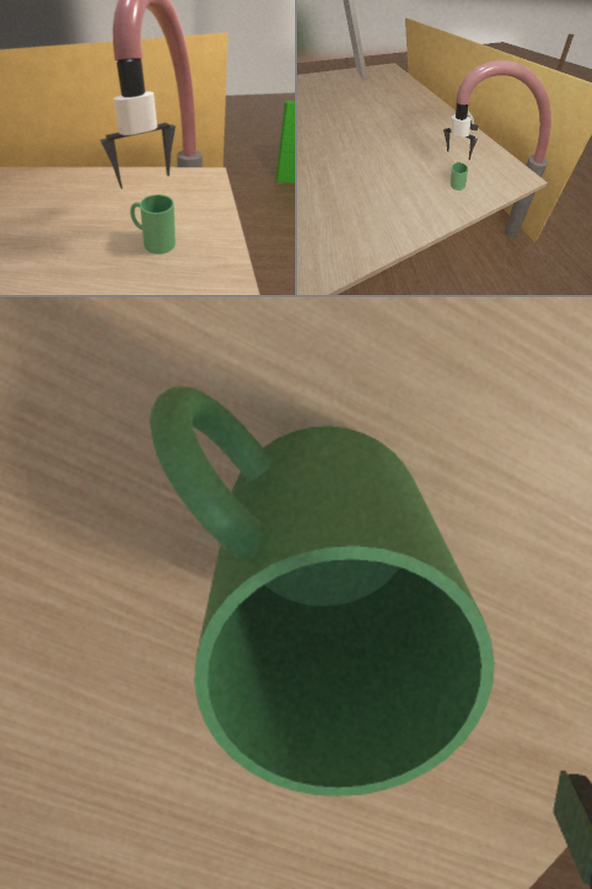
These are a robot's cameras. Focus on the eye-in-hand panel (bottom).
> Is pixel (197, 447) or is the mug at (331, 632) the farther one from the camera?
the mug at (331, 632)
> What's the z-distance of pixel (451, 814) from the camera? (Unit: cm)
31.6 cm
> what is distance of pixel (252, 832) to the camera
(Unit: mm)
319 mm
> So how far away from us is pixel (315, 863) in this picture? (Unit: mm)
329 mm
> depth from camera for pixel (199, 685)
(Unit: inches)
6.4 in
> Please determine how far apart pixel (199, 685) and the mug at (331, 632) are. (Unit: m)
0.090 m
